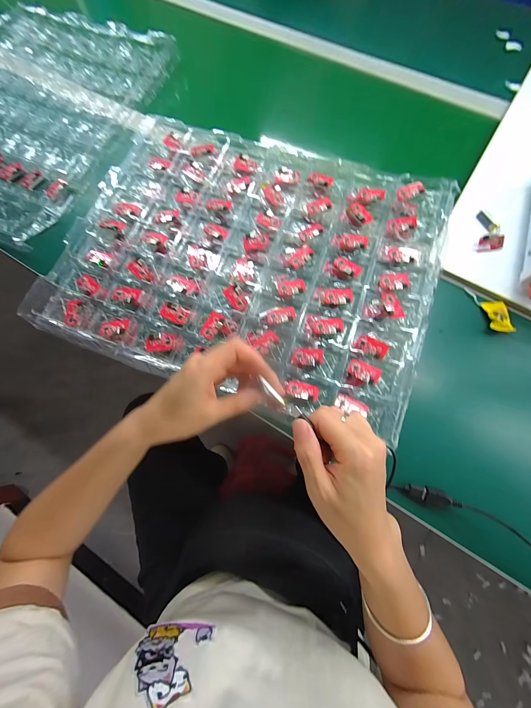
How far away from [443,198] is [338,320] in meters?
0.228

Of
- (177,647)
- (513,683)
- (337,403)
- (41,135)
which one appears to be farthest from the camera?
(513,683)

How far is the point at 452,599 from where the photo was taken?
2.793 ft

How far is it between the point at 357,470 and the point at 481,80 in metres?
0.773

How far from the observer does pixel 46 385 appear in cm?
122.9

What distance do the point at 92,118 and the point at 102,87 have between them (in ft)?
0.263

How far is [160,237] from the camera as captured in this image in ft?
1.196

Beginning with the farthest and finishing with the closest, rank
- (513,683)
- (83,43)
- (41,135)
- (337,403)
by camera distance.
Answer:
1. (513,683)
2. (83,43)
3. (41,135)
4. (337,403)

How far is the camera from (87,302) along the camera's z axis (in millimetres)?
342

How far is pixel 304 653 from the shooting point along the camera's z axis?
21.6 centimetres

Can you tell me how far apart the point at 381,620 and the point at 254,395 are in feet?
0.734

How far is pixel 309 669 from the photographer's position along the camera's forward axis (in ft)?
0.666

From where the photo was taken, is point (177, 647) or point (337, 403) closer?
point (177, 647)

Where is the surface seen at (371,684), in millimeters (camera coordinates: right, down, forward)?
(81, 250, 195)

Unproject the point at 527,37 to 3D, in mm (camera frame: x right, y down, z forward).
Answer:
(512, -619, 504)

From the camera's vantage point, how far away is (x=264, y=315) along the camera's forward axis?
0.340 metres

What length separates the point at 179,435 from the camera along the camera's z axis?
0.216 metres

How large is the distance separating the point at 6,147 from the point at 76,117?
12.7 centimetres

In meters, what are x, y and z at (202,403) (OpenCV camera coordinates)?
(-0.050, 0.040, 0.207)

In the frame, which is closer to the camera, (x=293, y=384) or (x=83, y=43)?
(x=293, y=384)

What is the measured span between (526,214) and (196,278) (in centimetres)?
48.0

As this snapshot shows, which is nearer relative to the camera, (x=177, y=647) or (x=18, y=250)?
(x=177, y=647)

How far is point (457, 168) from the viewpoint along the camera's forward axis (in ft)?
1.469
